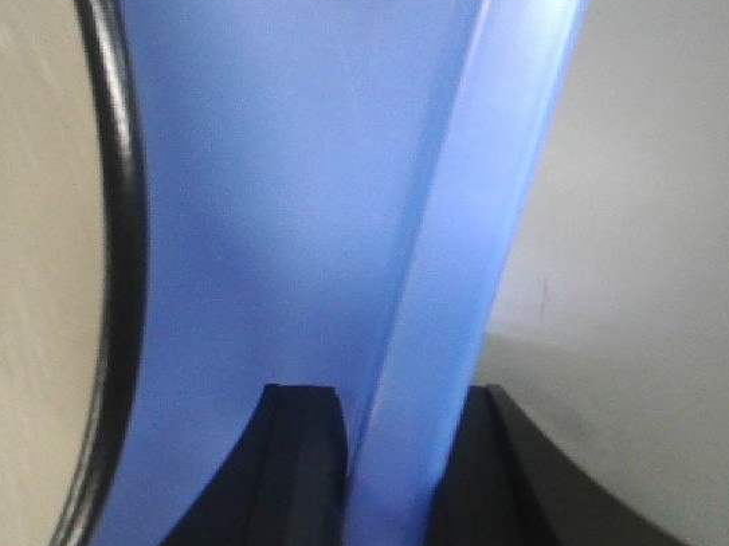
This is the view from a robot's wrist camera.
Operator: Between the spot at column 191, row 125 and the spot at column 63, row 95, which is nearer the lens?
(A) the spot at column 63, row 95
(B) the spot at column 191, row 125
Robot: (A) the spot at column 63, row 95
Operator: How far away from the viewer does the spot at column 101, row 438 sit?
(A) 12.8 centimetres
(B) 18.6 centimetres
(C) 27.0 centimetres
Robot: (A) 12.8 centimetres
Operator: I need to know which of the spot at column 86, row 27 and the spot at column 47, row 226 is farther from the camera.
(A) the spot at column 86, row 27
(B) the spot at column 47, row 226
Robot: (B) the spot at column 47, row 226
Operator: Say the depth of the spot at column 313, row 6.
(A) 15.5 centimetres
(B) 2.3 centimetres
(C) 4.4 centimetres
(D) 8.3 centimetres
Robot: (A) 15.5 centimetres
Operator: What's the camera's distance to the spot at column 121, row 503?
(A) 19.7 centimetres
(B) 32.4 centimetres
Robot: (A) 19.7 centimetres
